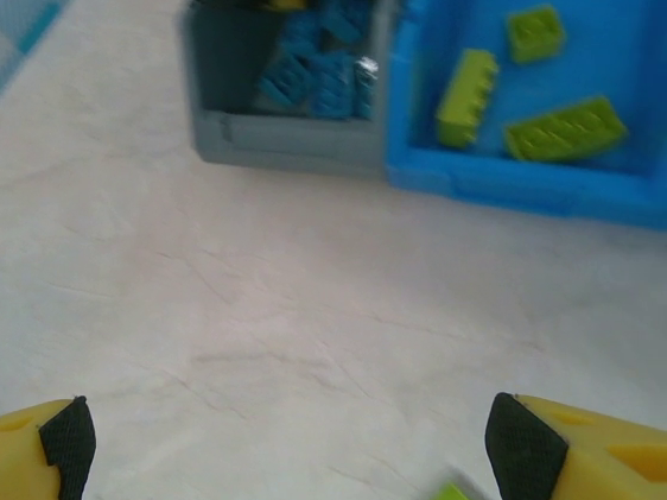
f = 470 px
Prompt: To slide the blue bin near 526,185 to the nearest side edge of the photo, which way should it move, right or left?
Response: right

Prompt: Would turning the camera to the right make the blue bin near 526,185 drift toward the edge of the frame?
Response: no

